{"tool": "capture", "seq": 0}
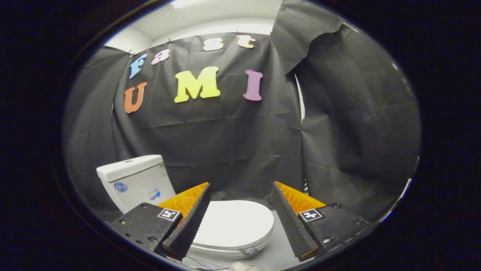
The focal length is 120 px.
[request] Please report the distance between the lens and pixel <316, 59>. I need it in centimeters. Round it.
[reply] Around 48 cm
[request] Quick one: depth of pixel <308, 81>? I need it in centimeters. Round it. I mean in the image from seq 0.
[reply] Around 67 cm
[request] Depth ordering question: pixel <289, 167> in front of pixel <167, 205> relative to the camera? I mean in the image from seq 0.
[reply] No
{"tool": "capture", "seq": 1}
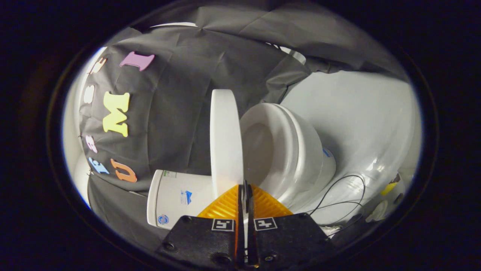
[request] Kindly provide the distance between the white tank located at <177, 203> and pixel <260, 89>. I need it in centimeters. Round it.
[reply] Around 107 cm
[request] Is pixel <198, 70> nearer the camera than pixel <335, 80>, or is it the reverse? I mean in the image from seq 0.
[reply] Pixel <335, 80>
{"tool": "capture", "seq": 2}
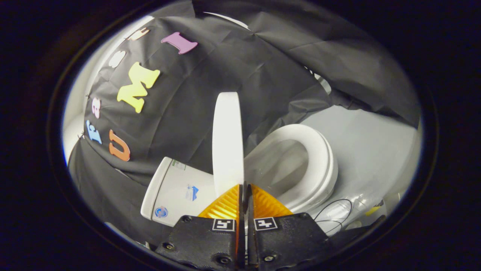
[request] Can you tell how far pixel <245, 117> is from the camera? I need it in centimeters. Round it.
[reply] Around 104 cm
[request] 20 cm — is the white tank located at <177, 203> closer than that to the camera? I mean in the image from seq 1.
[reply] No
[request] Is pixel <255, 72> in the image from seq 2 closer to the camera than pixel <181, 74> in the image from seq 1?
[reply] No
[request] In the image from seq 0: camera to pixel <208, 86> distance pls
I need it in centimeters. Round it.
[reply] Around 90 cm
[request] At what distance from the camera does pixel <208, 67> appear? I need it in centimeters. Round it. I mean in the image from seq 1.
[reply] Around 78 cm
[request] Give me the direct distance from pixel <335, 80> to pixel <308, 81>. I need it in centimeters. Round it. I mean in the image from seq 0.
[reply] Around 27 cm
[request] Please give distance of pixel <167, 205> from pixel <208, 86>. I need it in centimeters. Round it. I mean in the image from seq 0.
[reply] Around 101 cm
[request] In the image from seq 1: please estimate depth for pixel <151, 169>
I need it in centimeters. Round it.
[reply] Around 88 cm
